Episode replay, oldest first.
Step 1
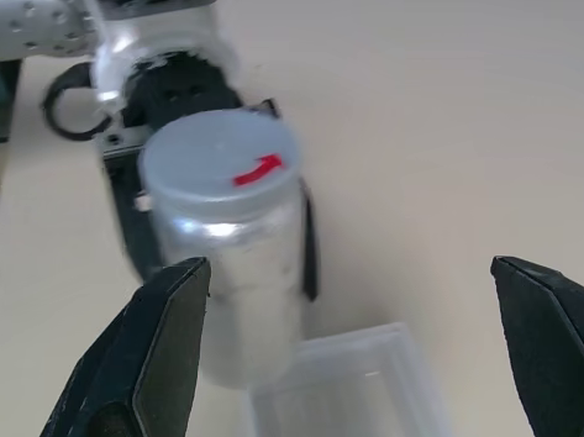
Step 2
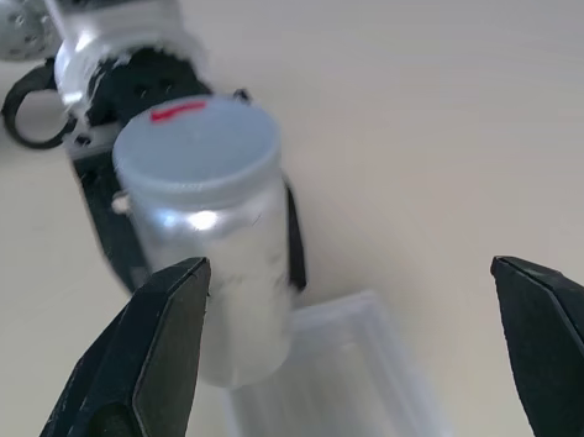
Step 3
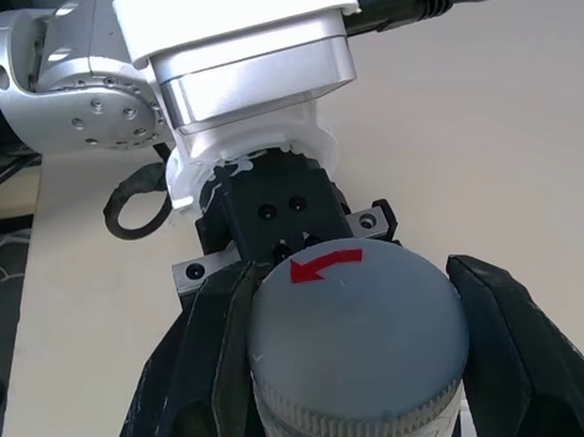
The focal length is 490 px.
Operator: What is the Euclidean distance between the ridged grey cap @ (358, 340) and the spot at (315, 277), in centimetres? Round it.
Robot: 2
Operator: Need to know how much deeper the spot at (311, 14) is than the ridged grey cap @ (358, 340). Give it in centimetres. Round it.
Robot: 3
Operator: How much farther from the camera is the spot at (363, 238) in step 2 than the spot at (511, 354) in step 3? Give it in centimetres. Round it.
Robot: 27
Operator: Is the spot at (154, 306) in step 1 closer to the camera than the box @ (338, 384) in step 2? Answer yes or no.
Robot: yes
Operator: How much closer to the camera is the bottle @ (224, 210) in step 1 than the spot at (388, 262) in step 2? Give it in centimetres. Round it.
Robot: 21
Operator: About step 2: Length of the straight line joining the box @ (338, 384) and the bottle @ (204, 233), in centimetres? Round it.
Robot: 17
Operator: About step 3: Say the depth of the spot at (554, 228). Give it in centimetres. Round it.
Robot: 36
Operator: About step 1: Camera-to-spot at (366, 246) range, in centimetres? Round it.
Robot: 36
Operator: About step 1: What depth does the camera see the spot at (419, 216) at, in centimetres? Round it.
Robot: 38
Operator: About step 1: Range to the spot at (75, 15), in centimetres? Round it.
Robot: 22
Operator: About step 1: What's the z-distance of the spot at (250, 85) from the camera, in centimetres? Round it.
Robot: 51
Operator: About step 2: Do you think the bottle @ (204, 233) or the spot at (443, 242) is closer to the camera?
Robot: bottle @ (204, 233)
